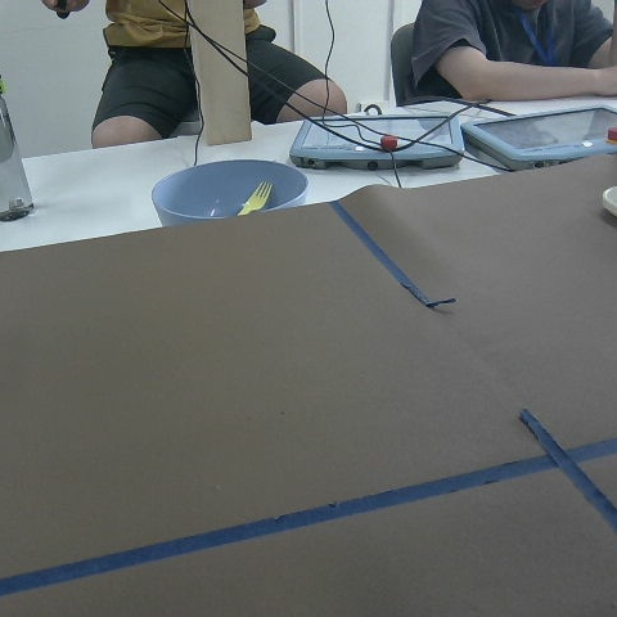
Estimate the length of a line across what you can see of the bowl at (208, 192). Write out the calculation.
Real size ~ 19.4 cm
Edges: (153, 199), (306, 177)
Size in the image = sqrt((306 - 153)**2 + (199 - 177)**2) = 155 px
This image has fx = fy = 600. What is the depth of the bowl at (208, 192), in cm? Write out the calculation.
Depth = focal length * real size / size in the image = 600 * 19.4 / 155 = 75.1 cm
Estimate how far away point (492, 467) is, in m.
0.340
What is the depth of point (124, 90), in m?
1.360
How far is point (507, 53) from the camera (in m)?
1.440
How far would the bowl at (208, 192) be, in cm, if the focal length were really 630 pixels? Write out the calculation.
Depth = focal length * real size / size in the image = 630 * 19.4 / 155 = 78.9 cm
